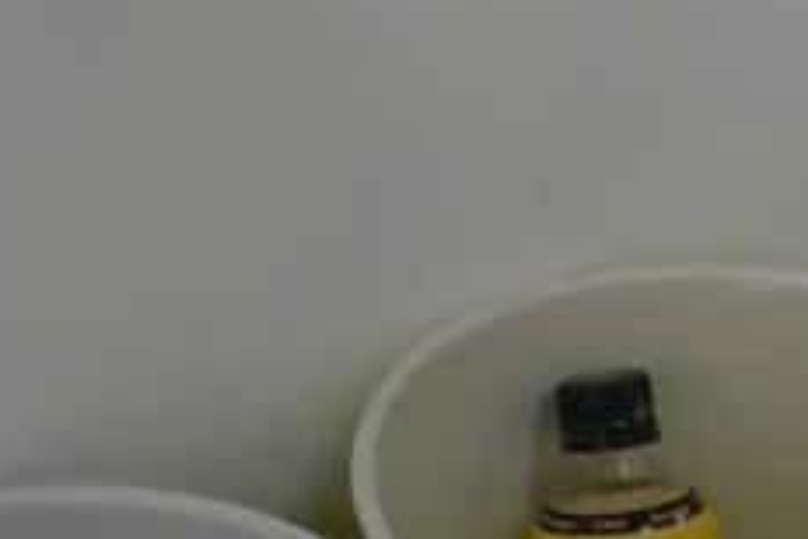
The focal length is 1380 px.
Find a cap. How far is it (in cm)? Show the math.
Location: (599, 411)
Endpoints: (557, 415), (651, 406)
Span in the image = √((651 - 557)² + (415 - 406)²) = 94 px
Real span ≈ 3.0 cm
Depth = focal length · real span / span in the image = 1380 · 3.0 / 94 = 44.0 cm
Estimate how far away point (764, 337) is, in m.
0.45
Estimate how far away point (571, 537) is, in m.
0.42
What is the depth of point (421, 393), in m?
0.39
